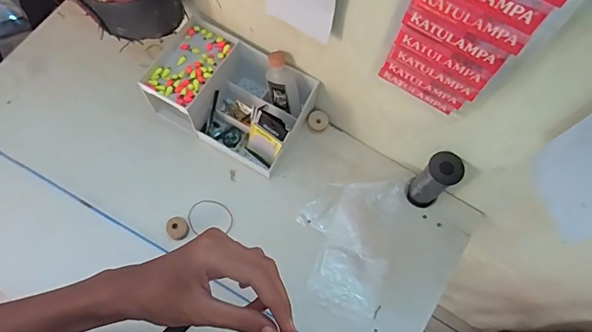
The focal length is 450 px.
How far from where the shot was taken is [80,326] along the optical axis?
1.120 feet

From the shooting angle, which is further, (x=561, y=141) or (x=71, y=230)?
(x=71, y=230)

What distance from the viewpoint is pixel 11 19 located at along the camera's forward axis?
2.510ft

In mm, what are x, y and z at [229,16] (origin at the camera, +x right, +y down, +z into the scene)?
(-100, -225, 668)

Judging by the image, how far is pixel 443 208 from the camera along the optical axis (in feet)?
2.337

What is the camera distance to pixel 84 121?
73.8 centimetres

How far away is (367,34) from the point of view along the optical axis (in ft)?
1.759

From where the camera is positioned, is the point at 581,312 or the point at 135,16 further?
the point at 581,312

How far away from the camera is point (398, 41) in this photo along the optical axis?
0.459 meters

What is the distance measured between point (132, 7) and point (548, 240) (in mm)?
701

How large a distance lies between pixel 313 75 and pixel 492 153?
0.886ft

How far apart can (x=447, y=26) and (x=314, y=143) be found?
371mm

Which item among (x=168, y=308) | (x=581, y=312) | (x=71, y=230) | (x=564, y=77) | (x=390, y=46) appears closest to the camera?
(x=168, y=308)

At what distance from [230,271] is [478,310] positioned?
3.379ft

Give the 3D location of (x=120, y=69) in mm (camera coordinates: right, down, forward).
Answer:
(-301, -165, 761)

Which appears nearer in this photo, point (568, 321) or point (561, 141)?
point (561, 141)

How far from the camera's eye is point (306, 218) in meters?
0.696

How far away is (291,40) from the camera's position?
2.058 ft

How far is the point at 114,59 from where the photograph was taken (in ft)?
2.527

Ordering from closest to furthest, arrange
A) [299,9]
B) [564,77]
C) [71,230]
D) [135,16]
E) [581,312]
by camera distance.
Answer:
1. [564,77]
2. [299,9]
3. [135,16]
4. [71,230]
5. [581,312]

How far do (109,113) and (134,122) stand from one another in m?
0.048

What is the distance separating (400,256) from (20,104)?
0.668 meters

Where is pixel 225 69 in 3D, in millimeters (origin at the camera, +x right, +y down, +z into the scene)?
(-108, -149, 686)
